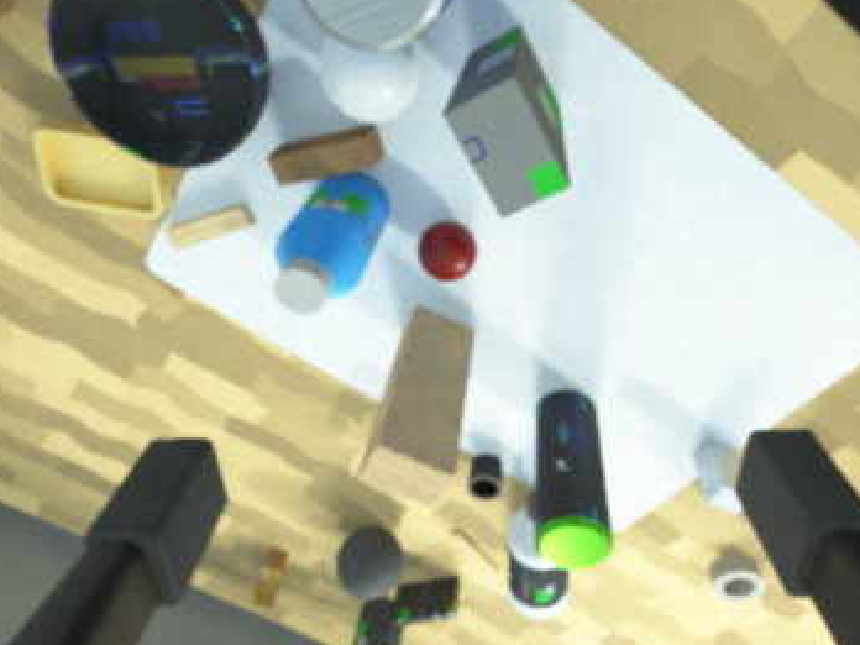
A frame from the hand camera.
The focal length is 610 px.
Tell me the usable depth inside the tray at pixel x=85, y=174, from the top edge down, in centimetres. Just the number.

1.1

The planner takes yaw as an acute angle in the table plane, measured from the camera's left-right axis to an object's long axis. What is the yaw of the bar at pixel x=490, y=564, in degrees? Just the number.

53

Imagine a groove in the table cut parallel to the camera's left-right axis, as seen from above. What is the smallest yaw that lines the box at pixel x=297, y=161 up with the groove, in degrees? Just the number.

16

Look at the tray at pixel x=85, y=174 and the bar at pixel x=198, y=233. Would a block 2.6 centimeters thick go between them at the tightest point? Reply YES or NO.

NO

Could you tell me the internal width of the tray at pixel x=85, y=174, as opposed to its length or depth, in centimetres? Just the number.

4.5

